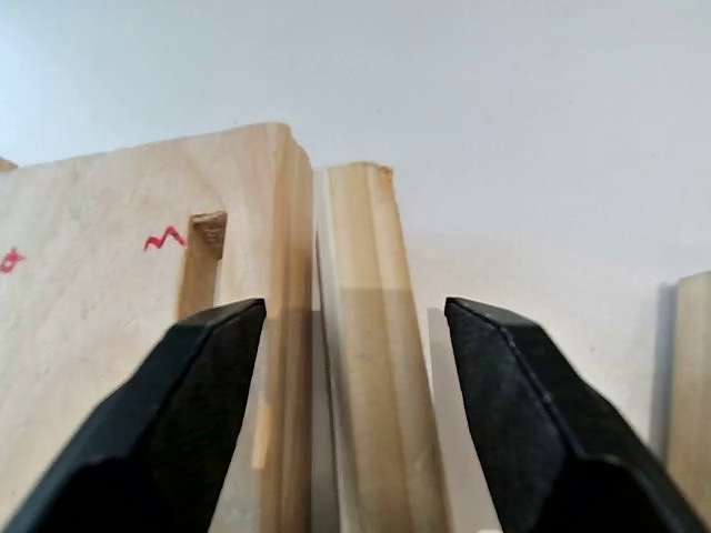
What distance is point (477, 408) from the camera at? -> Approximately 3.4 inches.
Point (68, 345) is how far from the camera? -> About 3.9 inches.
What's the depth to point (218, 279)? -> That's 4.2 inches.
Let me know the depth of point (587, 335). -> 4.0 inches.
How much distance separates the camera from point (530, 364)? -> It's roughly 2.4 inches from the lens.
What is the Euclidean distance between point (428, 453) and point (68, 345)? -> It's about 4.2 inches.
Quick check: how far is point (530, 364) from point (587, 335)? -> Around 2.2 inches.
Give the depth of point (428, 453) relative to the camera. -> That's 3.0 inches.
